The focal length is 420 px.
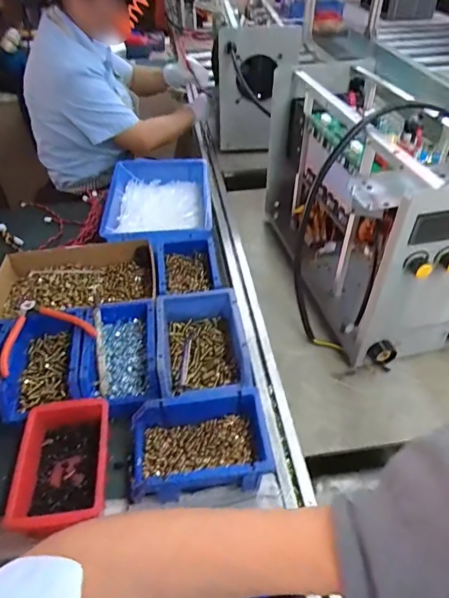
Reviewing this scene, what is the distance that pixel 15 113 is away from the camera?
56.21 inches

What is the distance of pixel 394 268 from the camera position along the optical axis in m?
0.51

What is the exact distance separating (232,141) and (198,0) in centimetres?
138.1

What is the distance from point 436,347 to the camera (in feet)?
2.15

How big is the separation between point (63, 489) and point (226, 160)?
3.115ft

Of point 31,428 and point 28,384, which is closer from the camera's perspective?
point 31,428

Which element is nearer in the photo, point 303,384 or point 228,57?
point 303,384

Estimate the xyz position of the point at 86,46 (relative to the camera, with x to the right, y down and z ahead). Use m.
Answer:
(-0.341, -0.624, 1.033)

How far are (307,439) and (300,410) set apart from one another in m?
0.04

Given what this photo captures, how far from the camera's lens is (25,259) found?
0.73 meters

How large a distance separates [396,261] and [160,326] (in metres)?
0.33

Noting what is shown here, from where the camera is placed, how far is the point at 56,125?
3.372ft

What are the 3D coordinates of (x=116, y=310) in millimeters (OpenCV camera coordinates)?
(-166, 17, 644)

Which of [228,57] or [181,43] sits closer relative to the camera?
[228,57]

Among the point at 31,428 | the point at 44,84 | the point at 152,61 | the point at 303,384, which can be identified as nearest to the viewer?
the point at 31,428

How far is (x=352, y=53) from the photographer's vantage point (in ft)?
6.18

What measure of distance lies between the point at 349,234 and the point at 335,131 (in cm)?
16.6

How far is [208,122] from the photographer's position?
1.34 metres

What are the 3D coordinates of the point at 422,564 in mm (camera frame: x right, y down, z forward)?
(101, 135, 213)

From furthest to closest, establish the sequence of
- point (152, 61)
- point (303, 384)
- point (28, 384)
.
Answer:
1. point (152, 61)
2. point (303, 384)
3. point (28, 384)

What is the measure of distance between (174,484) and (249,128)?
1.04m

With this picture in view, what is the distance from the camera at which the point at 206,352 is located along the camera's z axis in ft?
2.06

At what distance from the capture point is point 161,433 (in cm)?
52.7
